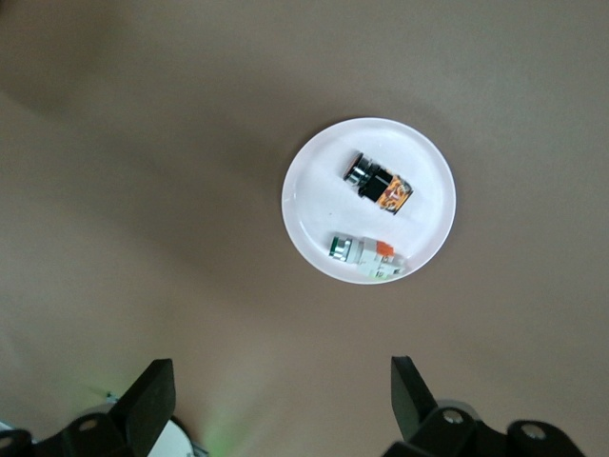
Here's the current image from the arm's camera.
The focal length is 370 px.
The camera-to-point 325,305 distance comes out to 46.4 centimeters.
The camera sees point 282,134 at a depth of 40.5 centimeters.
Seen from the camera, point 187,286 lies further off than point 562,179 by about 11.8 centimeters.
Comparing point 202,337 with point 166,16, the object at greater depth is point 202,337.
